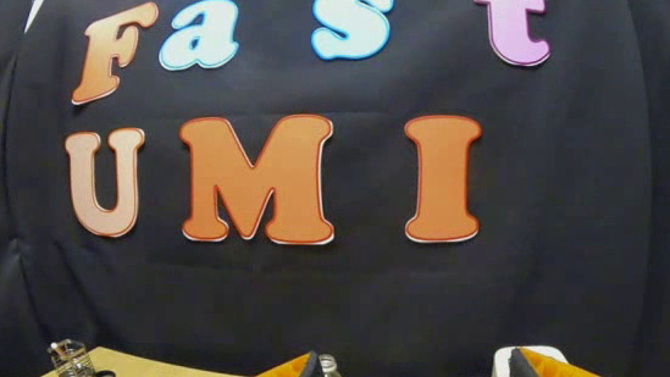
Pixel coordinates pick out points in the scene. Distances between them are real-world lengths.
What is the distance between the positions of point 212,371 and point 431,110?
88.6 cm

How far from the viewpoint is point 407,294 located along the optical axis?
0.814 metres

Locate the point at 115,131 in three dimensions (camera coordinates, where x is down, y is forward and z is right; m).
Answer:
(-0.165, 0.905, -0.589)

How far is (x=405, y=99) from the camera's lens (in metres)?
0.827

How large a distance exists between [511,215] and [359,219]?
0.337m

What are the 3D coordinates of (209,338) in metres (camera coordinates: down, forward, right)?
(0.404, 0.852, -0.320)

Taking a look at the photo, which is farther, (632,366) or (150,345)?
(150,345)

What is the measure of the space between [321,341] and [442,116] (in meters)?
0.633

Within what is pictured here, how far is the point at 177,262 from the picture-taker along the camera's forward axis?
866mm

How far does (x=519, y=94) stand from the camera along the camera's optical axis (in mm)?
799

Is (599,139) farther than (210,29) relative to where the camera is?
No

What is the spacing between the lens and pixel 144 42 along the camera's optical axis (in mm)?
912

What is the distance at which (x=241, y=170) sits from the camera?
0.850 metres

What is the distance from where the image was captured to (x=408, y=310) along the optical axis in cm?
81.2

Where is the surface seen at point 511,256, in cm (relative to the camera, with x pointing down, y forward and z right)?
(17.5, 79.0, 38.7)

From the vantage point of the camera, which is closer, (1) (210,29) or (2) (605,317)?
(2) (605,317)

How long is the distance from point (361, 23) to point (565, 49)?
508 millimetres

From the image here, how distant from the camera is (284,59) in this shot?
0.858m

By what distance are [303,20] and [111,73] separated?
570mm

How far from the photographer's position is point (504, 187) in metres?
0.798

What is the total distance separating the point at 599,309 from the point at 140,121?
125.6cm
